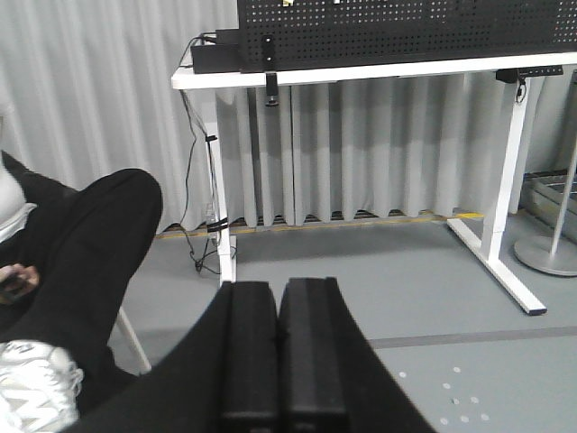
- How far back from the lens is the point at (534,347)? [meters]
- The depth is 1.354 meters.
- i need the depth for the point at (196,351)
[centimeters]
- Its depth is about 8.5 centimeters.
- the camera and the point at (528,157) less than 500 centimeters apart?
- yep
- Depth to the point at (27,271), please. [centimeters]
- 90.5 centimeters or so.
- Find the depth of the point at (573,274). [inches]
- I'd say 65.1 inches.
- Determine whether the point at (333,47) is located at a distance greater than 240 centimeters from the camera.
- nope
